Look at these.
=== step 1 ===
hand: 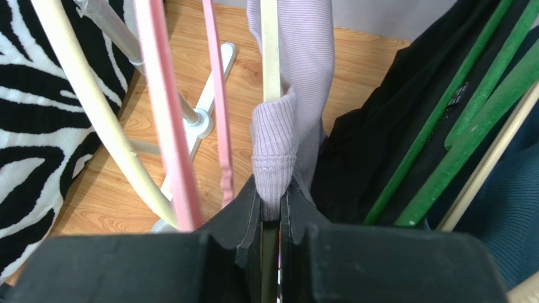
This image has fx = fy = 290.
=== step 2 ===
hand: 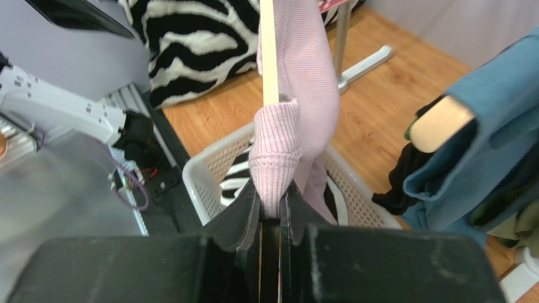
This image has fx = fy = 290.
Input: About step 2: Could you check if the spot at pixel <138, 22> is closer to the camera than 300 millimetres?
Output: no
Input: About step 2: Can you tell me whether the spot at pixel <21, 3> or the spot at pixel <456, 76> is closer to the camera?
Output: spot at pixel <21, 3>
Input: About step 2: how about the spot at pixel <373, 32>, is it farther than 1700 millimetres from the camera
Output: no
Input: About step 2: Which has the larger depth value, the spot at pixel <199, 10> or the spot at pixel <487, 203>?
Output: spot at pixel <199, 10>
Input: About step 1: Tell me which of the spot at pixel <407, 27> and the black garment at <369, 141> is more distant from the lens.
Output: spot at pixel <407, 27>
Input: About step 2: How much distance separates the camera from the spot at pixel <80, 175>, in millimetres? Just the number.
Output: 713
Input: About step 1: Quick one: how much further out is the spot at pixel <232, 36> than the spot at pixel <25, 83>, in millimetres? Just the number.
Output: 198
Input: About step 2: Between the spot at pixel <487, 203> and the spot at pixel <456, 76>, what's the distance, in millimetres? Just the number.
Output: 449
